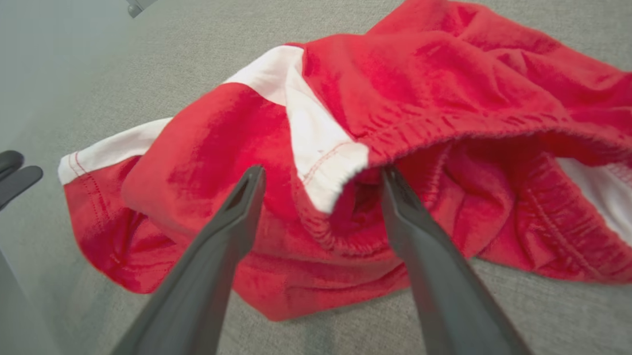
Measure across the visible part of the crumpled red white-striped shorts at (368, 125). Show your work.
Actual size ~ 12.1 cm
Edge pixels: (359, 34), (386, 294)
Size in pixels = sqrt((386 - 359)**2 + (294 - 34)**2) = 261 px
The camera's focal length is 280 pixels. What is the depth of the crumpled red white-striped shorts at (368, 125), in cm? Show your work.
Depth = focal length * actual size / size in pixels = 280 * 12.1 / 261 = 13.0 cm
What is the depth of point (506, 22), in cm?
13.6
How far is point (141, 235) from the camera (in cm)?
17.2
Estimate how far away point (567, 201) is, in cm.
9.8
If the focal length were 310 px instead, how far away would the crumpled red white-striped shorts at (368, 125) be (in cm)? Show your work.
Depth = focal length * actual size / size in pixels = 310 * 12.1 / 261 = 14.4 cm
